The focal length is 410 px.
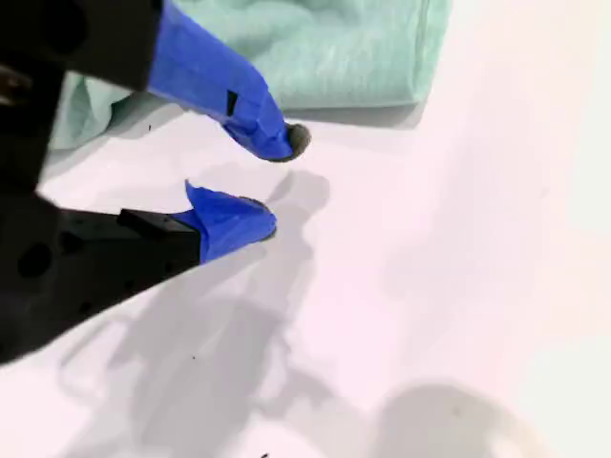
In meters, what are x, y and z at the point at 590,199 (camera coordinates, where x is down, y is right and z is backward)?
(-0.007, 0.080, -0.128)

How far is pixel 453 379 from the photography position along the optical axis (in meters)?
0.132

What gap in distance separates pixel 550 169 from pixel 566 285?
4.0 cm

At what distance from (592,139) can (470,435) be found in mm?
107

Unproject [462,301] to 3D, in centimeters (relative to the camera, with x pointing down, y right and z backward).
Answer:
(2.9, 4.5, -13.6)

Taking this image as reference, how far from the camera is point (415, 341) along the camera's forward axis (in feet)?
0.453

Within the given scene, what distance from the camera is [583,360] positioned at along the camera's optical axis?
12.0cm

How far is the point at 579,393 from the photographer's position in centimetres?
11.9

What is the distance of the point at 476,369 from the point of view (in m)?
0.130

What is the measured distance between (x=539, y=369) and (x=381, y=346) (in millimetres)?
48

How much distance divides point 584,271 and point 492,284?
0.084ft

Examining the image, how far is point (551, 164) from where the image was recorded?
0.133 meters

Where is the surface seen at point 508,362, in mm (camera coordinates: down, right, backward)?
(47, 55, -127)

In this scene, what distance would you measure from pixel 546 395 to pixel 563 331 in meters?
0.021

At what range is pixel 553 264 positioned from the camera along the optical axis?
12.7 cm

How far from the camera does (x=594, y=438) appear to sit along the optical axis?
4.54 inches

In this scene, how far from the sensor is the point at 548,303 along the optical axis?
0.410ft
